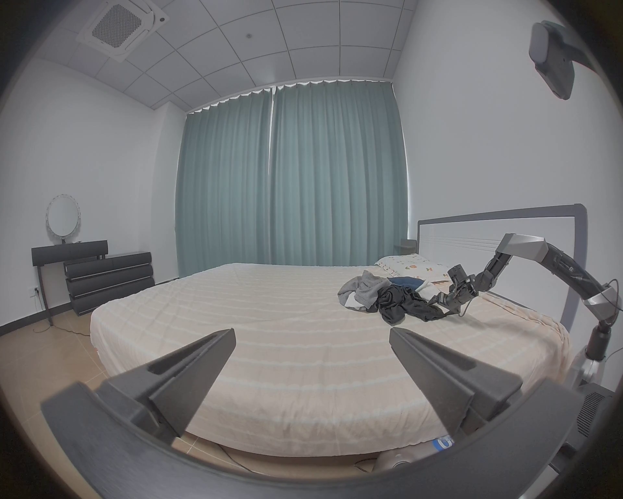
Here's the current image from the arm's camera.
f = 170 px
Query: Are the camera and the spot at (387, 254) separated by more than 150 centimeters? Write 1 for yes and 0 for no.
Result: 1
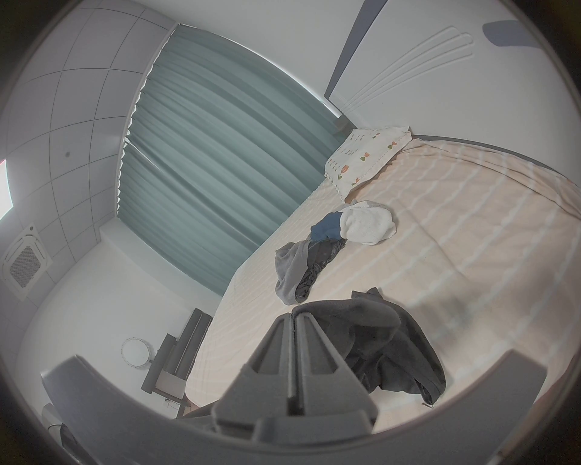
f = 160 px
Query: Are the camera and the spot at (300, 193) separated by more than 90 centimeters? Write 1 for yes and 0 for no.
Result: 1
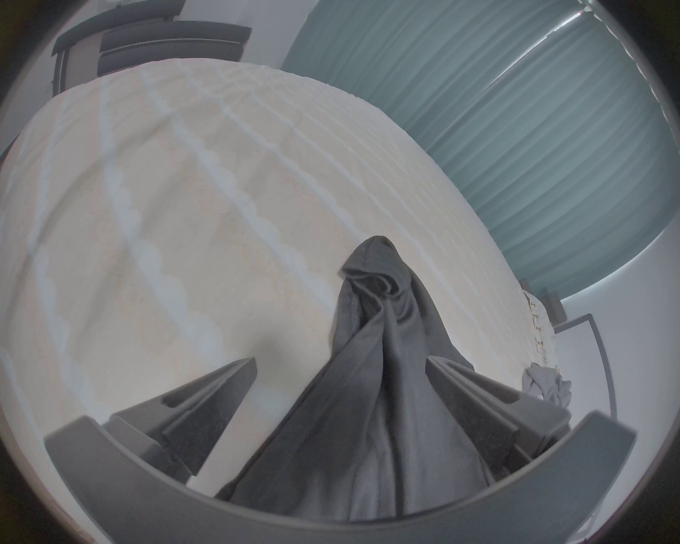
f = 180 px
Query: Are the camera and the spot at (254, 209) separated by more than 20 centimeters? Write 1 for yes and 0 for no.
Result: 0
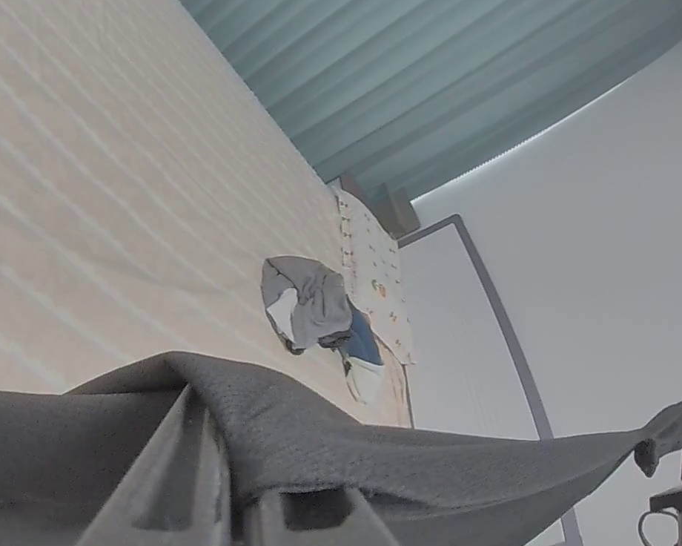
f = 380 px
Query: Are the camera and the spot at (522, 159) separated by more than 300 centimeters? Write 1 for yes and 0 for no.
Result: 0
